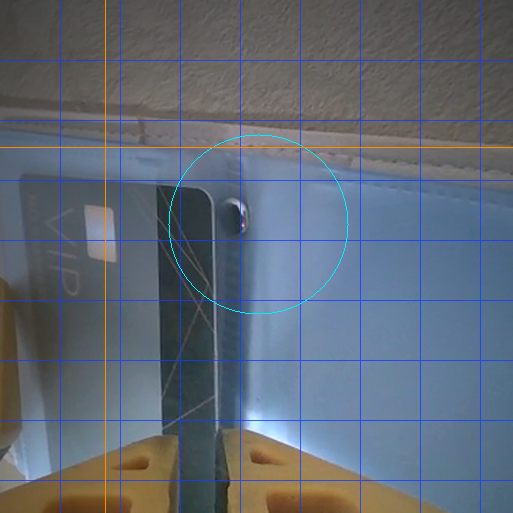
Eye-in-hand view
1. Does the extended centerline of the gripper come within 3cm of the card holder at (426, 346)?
No.
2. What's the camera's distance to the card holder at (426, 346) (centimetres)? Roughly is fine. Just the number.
8
